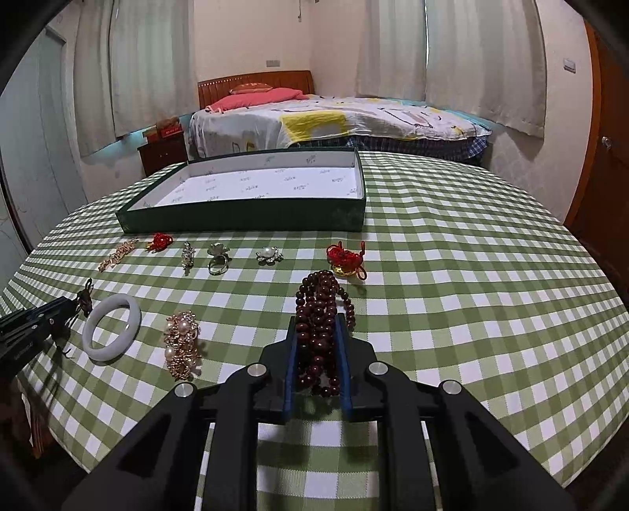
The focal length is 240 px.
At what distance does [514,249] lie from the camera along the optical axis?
206 millimetres

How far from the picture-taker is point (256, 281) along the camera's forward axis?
0.609ft

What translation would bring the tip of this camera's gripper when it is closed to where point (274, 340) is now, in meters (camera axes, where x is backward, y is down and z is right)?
(-0.015, 0.011, -0.028)

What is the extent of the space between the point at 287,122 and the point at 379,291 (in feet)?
1.901

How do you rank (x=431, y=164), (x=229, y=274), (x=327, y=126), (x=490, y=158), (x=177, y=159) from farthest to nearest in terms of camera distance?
(x=177, y=159) → (x=490, y=158) → (x=327, y=126) → (x=431, y=164) → (x=229, y=274)

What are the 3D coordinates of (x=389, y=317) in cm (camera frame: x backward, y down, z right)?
(-15.4, 3.6, 4.8)

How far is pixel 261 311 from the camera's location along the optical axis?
6.40 inches

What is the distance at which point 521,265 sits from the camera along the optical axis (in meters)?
0.184

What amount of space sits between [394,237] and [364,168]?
221 mm

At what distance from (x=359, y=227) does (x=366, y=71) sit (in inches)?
88.16

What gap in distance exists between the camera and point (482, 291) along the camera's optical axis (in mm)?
164

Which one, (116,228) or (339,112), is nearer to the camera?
(116,228)

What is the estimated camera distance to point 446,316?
150 millimetres

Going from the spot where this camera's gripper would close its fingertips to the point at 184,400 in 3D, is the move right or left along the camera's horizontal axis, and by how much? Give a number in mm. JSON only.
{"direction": "left", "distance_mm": 40}

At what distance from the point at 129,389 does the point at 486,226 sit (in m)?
0.382

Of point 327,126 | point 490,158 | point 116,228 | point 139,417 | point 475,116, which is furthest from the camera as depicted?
point 490,158

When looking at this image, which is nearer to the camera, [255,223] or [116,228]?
[255,223]

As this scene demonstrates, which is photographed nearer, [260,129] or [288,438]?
[288,438]

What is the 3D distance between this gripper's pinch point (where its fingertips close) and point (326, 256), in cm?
8.2

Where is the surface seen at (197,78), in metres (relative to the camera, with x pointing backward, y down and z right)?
(-1.631, -1.850, -1.198)

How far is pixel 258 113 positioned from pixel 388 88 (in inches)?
59.40

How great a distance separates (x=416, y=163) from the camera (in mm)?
464

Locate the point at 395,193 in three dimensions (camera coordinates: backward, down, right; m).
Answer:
(-0.305, -0.095, 0.105)

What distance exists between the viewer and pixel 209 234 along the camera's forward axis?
24.4 centimetres

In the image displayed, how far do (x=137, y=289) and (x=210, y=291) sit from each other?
85 mm

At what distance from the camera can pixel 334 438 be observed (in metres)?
0.096

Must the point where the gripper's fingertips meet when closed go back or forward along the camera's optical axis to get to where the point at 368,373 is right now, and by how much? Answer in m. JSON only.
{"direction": "back", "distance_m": 0.060}
